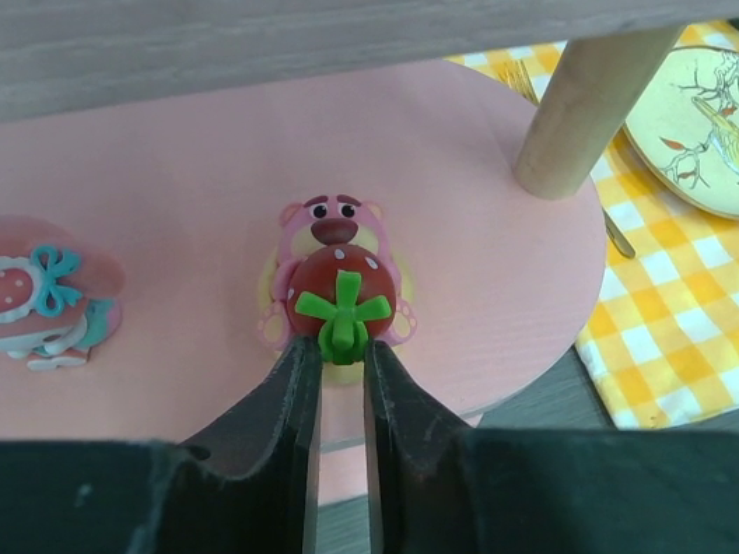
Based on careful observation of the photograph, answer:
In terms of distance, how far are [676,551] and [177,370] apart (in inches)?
6.92

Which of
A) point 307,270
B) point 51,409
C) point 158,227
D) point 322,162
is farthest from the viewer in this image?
point 322,162

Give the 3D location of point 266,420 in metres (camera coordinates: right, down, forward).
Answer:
(-0.017, 0.023, 0.088)

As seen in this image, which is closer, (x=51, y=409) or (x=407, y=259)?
(x=51, y=409)

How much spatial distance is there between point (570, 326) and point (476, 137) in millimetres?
93

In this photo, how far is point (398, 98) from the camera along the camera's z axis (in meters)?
0.252

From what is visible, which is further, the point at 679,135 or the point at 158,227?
the point at 679,135

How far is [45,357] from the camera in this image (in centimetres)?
17.3

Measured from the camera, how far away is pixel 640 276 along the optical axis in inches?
17.19

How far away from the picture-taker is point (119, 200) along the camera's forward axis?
0.709ft

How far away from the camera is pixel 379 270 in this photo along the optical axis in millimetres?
153

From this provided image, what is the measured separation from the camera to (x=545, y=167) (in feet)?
0.715

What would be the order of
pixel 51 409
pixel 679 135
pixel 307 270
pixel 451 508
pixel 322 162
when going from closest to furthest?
1. pixel 451 508
2. pixel 307 270
3. pixel 51 409
4. pixel 322 162
5. pixel 679 135

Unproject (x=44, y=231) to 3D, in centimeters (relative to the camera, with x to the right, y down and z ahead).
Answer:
(-9.1, -1.3, 15.1)

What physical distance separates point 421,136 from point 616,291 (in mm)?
260

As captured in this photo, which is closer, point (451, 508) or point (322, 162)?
point (451, 508)

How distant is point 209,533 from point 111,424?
0.150 meters

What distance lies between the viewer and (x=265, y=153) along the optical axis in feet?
0.764

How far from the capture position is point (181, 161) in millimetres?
228

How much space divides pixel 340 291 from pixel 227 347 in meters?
0.064

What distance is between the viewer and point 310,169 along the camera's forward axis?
9.04 inches

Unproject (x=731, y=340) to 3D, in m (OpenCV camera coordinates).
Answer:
(0.269, 0.047, 0.411)

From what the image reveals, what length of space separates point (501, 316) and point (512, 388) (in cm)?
2.7
